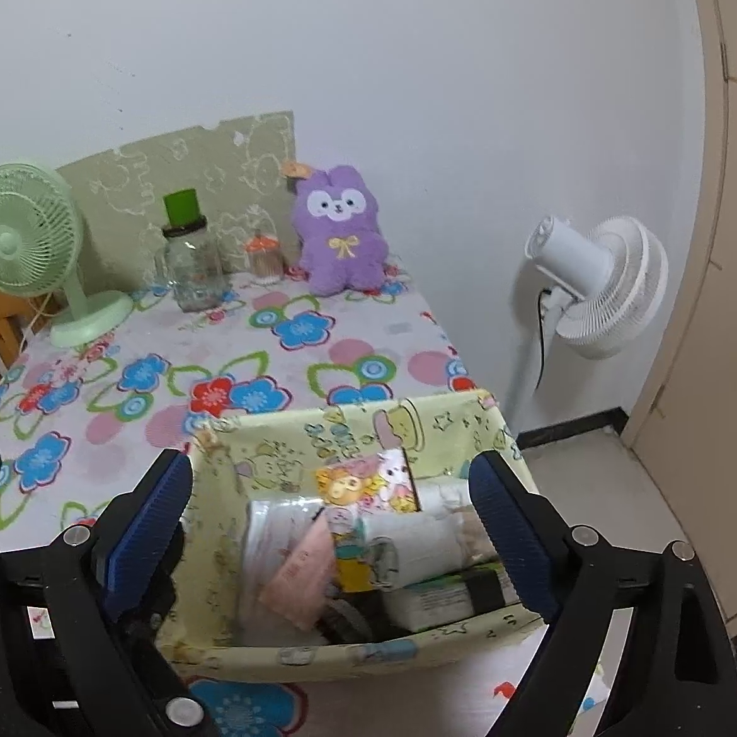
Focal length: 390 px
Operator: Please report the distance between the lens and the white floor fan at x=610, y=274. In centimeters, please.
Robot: 54.0 centimeters
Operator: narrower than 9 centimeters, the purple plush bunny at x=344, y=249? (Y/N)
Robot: N
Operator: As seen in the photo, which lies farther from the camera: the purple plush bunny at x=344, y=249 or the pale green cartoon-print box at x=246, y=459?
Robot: The purple plush bunny
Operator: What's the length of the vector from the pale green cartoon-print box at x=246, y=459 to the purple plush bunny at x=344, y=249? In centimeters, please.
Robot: 38.2 centimeters
